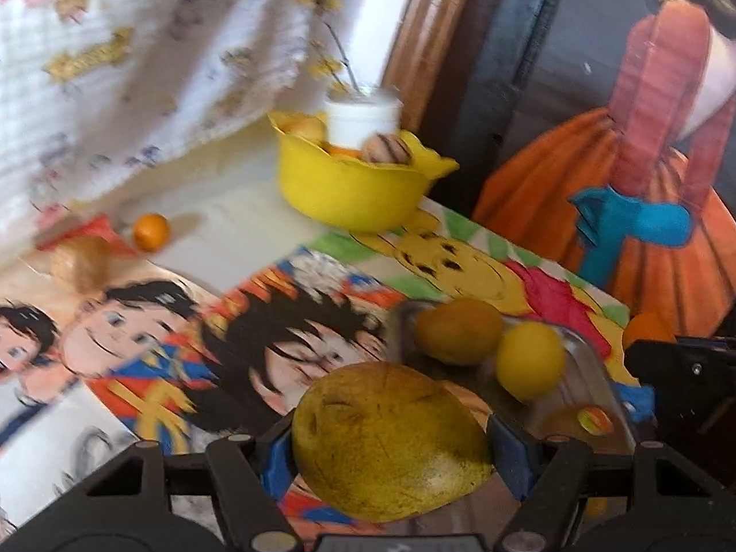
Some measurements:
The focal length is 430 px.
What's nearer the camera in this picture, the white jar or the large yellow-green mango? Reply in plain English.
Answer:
The large yellow-green mango is closer.
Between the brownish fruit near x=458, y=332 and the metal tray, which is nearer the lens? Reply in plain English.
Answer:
the brownish fruit
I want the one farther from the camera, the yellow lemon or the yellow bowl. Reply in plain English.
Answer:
It's the yellow bowl.
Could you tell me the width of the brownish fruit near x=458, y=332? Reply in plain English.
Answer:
About 6.9 cm across.
